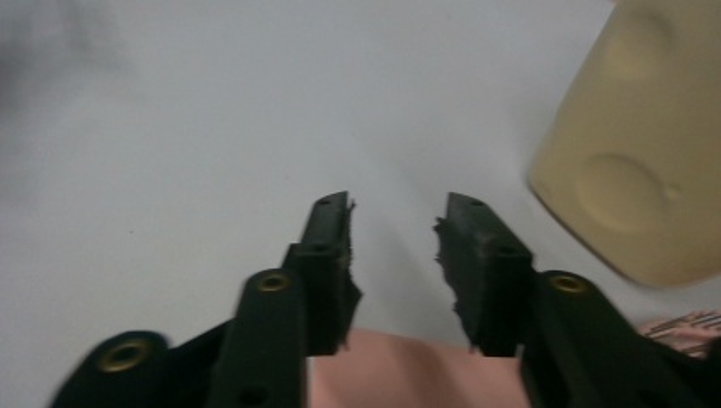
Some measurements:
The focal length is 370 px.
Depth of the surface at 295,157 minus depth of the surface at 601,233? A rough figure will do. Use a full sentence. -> The front-to-back separation from the surface at 601,233 back to the surface at 295,157 is 5 centimetres.
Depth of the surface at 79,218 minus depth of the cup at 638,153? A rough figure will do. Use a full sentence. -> The front-to-back separation from the cup at 638,153 back to the surface at 79,218 is 7 centimetres.
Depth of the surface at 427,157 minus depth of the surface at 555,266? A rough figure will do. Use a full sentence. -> The front-to-back separation from the surface at 555,266 back to the surface at 427,157 is 3 centimetres.
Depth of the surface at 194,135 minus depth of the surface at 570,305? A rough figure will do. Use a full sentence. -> The front-to-back separation from the surface at 570,305 back to the surface at 194,135 is 15 centimetres.
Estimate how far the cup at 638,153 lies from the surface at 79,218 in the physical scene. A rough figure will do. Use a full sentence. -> The distance from the surface at 79,218 to the cup at 638,153 is 24 centimetres.
